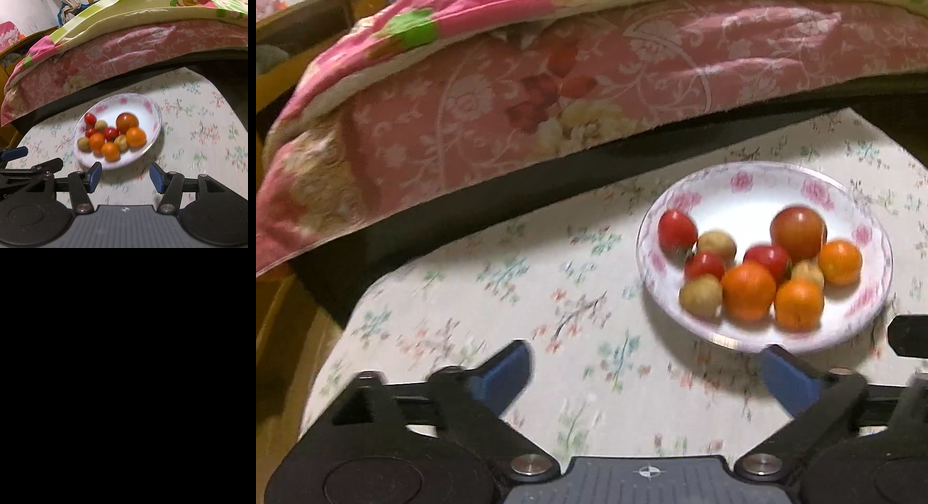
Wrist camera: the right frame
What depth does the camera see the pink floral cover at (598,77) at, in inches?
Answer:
roughly 11.8 inches
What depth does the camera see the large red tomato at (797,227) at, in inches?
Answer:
roughly 10.0 inches
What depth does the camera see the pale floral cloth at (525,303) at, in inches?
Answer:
roughly 11.3 inches
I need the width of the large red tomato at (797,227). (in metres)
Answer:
roughly 0.040 metres
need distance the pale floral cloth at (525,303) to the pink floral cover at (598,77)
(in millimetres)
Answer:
roughly 192 millimetres
